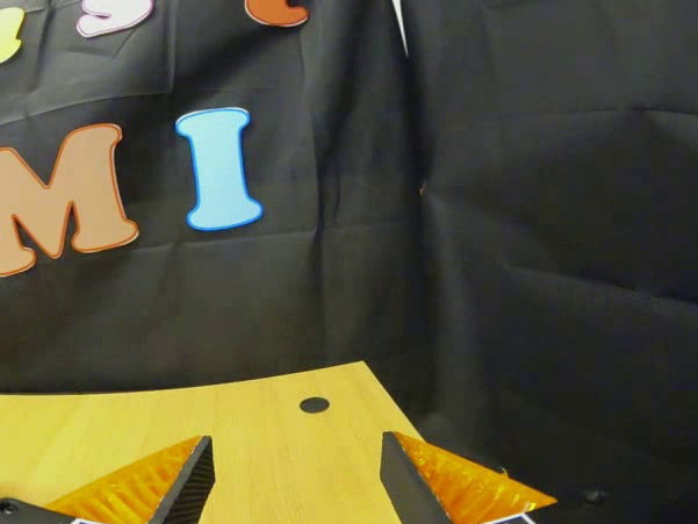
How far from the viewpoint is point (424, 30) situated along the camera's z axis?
0.774m

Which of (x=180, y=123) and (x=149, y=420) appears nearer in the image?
(x=149, y=420)

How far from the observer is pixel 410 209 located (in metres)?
0.905

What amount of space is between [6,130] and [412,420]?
53.99 inches

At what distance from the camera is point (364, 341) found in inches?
36.31

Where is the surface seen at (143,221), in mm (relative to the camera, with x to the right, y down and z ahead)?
(-412, -106, 699)

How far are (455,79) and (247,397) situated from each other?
89.6 cm

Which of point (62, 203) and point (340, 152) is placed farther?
point (340, 152)

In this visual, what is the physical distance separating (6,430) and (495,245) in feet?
3.733

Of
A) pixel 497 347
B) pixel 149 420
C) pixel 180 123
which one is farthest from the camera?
pixel 497 347

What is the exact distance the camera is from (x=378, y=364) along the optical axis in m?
0.951

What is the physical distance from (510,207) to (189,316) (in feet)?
2.368

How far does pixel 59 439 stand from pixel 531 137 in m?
1.112

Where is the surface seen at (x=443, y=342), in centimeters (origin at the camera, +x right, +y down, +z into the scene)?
(24.6, 22.3, 94.2)

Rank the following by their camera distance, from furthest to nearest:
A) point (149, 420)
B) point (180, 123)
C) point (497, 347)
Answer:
point (497, 347), point (180, 123), point (149, 420)

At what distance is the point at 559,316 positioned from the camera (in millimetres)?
673

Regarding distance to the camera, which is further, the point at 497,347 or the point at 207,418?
the point at 497,347

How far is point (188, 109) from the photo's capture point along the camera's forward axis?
0.694m

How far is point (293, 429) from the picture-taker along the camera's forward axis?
58.8cm

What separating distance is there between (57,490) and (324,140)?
2.988 ft

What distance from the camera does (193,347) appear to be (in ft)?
2.550

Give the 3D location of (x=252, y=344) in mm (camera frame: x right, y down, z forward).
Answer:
(-214, 208, 823)

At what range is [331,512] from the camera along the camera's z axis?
384 millimetres
